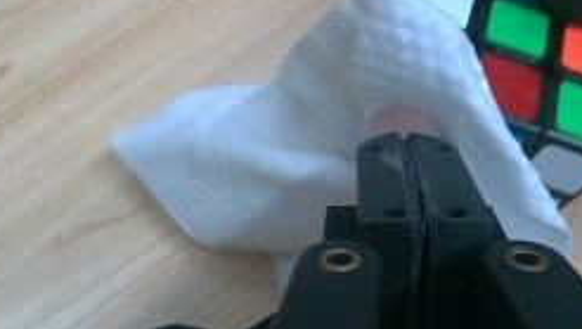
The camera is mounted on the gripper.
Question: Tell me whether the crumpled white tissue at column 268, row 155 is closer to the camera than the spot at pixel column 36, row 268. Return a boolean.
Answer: true

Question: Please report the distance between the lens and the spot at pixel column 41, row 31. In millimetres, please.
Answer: 177 mm

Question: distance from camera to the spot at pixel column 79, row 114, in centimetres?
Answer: 16.4 cm

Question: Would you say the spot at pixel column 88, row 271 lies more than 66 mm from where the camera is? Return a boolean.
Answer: true

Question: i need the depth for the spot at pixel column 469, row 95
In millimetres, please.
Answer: 82 mm

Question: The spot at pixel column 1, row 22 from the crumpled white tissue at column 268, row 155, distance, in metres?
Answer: 0.120 m

